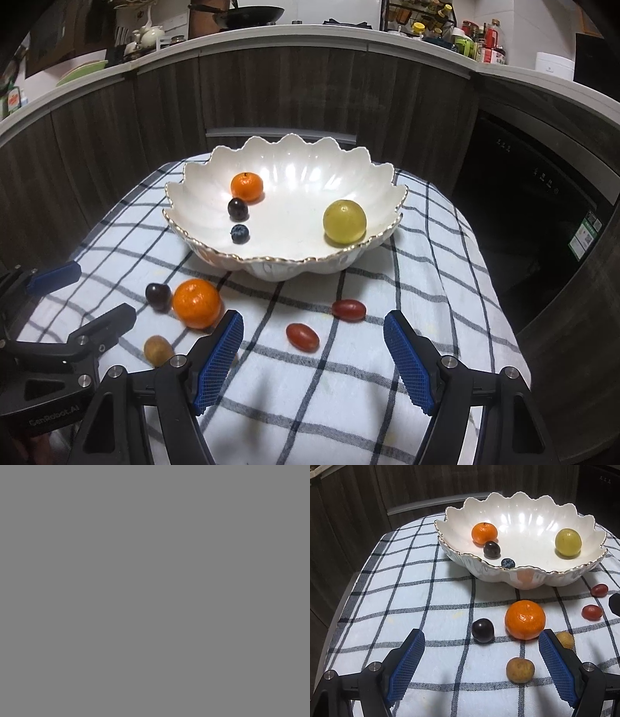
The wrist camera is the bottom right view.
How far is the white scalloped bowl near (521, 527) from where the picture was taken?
0.346 m.
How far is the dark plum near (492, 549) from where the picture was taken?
0.272 m.
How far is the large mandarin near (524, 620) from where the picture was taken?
0.167 m.
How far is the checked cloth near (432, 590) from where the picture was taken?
0.256 m.
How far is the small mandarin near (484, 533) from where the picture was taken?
0.291 m.
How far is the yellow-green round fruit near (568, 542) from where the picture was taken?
0.240 m.
